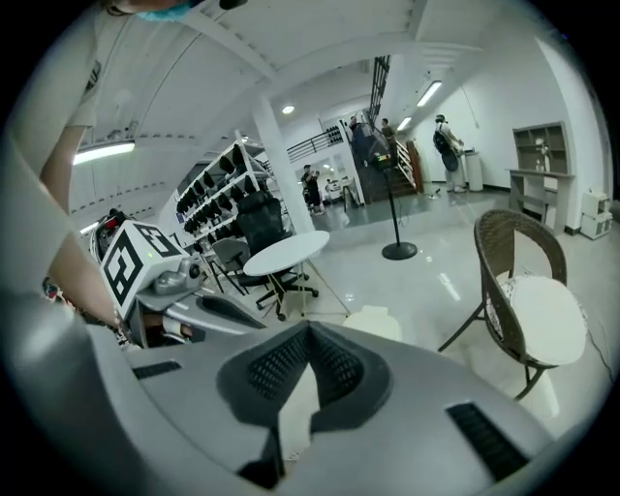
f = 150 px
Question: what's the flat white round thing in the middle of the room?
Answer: it's a round white table.

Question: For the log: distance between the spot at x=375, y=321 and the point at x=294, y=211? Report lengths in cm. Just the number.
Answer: 187

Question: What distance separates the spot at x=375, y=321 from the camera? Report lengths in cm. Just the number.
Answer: 48

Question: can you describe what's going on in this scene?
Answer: it's a big bright indoor space with white walls and a shiny floor, seen through a fisheye lens with a grey gripper up close. there's furniture around the room, racks of dark items on the left, and a staircase at the back. a few people are standing around in the background.

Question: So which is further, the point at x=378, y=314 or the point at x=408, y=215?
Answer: point at x=408, y=215

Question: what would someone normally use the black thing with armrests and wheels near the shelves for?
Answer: sitting on, usually at a desk

